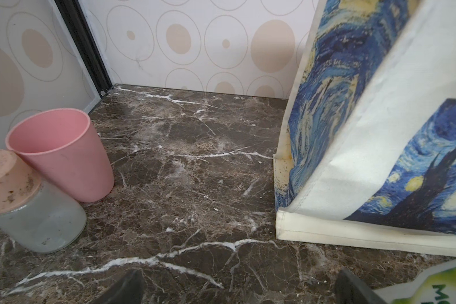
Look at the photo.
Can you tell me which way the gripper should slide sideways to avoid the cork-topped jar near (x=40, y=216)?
right
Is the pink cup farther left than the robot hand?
yes
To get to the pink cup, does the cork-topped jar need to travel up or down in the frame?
up
